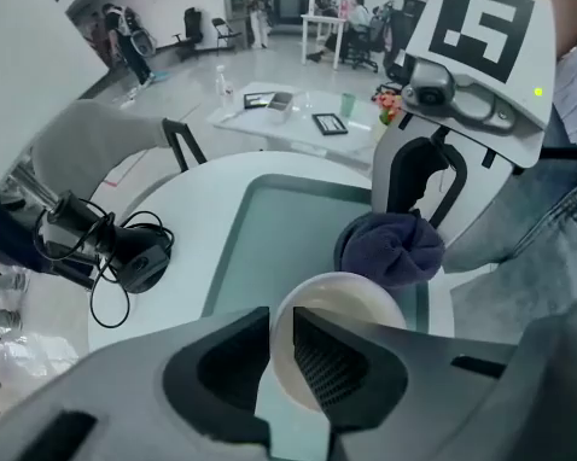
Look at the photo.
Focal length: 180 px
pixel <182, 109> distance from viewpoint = 162.9cm
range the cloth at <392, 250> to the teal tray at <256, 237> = 16.2cm
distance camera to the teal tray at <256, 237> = 22.5cm
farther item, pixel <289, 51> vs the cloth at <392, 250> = pixel <289, 51>
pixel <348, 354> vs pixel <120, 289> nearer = pixel <348, 354>
